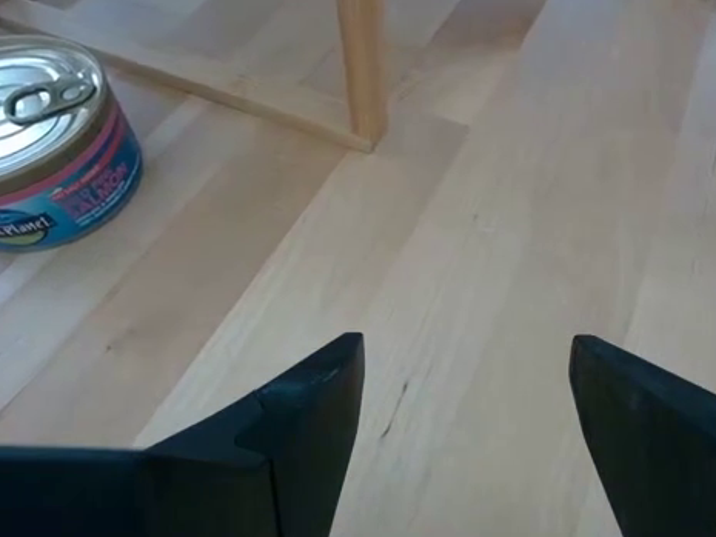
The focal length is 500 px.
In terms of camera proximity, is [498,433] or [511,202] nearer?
[498,433]

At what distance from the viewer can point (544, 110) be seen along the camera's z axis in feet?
0.786

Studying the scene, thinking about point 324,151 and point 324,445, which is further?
point 324,151

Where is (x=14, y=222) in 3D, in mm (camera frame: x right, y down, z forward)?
(-128, -17, 201)

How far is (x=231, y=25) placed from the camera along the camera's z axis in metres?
0.295

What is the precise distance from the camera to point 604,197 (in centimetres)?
20.8

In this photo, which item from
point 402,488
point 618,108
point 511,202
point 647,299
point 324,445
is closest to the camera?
point 324,445

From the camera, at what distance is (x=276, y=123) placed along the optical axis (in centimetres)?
24.8

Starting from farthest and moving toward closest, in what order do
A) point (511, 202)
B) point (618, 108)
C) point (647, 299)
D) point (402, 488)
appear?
point (618, 108), point (511, 202), point (647, 299), point (402, 488)

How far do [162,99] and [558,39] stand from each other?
0.703ft

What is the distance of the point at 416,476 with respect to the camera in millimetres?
156

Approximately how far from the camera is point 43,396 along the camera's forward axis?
182mm

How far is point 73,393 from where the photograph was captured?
182 millimetres

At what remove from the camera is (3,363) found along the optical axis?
0.190m

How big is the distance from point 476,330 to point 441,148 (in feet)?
0.307

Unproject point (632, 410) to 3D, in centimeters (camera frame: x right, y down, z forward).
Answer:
(4.4, 2.3, 7.5)

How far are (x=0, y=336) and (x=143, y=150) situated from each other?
99 mm

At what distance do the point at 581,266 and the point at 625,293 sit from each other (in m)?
0.019

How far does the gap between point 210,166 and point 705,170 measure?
22.6 centimetres

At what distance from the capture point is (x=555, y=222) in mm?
203

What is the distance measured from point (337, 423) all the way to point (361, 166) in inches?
6.19

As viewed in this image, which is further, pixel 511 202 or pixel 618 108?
pixel 618 108

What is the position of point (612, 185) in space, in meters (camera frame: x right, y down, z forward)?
(0.113, -0.037, 0.211)
